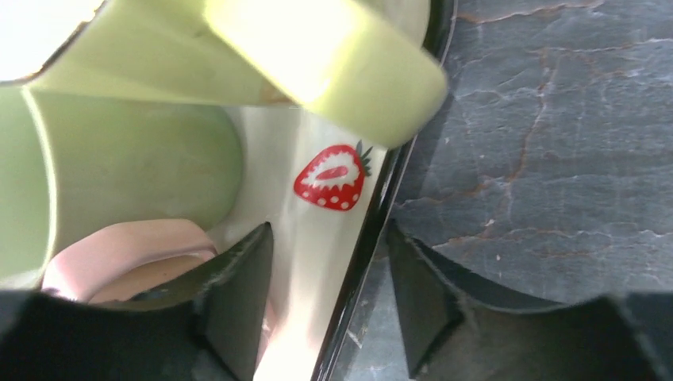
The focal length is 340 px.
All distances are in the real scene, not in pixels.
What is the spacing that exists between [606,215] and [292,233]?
0.423 feet

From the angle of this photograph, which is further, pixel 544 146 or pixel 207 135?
pixel 207 135

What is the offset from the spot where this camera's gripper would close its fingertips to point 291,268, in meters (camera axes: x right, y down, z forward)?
(-0.020, 0.023, 0.026)

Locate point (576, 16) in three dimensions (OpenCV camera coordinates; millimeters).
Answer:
(82, -60, 116)

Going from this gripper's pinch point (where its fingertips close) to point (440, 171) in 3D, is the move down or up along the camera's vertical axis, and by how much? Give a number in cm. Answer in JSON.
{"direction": "up", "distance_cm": 2.5}

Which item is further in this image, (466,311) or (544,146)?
(544,146)

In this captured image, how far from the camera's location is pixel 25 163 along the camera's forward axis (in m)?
0.150

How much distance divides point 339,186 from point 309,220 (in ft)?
0.079

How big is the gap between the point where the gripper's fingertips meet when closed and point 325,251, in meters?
0.020

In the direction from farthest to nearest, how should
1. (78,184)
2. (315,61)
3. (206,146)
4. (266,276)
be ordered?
(206,146) > (266,276) > (78,184) > (315,61)

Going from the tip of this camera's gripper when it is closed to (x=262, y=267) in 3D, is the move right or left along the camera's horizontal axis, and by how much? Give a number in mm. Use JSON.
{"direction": "left", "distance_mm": 24}

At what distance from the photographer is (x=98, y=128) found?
0.364ft

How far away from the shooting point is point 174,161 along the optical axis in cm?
14.0

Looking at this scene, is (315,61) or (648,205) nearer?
(315,61)

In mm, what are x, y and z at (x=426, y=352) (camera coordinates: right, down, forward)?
(24, 43, 90)

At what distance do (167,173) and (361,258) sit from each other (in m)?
0.087

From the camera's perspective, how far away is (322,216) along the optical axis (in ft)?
0.538

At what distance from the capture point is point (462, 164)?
0.451ft

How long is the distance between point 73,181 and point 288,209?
0.294ft

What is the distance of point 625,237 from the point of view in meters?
0.118

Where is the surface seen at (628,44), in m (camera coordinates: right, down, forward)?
(0.096, -0.048, 0.111)

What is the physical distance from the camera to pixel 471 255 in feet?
0.461

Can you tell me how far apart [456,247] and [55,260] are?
13.8 centimetres

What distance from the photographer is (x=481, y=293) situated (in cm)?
7.5

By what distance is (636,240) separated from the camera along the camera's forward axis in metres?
0.117

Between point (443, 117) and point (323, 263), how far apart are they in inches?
3.40

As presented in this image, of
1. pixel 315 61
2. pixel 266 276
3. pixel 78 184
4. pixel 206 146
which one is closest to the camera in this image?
pixel 315 61
